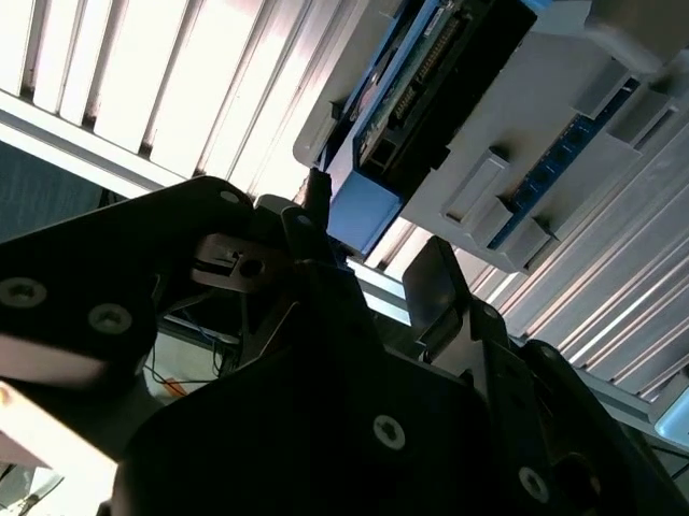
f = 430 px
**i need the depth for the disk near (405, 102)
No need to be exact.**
14 centimetres

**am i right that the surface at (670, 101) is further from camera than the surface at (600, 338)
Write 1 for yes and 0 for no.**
0

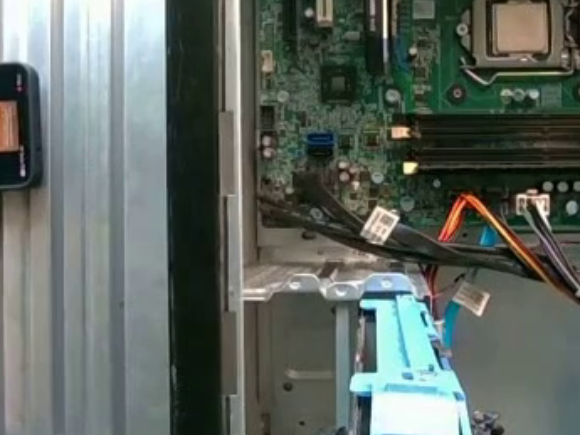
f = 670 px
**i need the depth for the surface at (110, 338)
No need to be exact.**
44 centimetres

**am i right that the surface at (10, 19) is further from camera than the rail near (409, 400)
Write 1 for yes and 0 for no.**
1

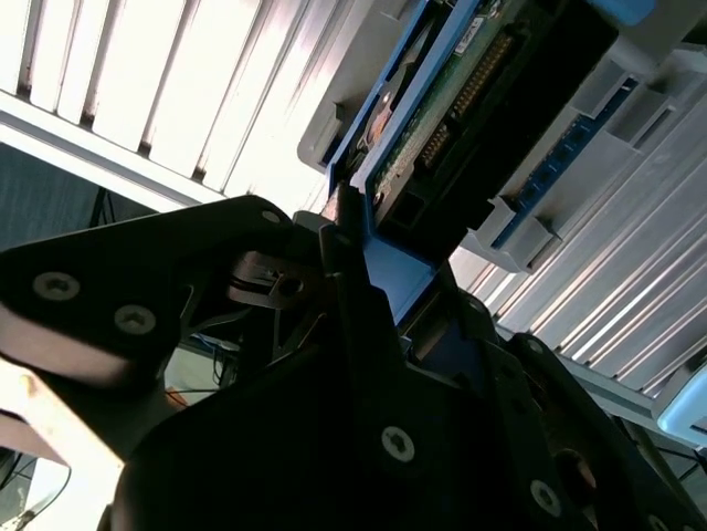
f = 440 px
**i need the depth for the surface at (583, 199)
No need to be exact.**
33 centimetres

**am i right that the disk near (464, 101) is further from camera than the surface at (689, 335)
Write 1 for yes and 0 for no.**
0

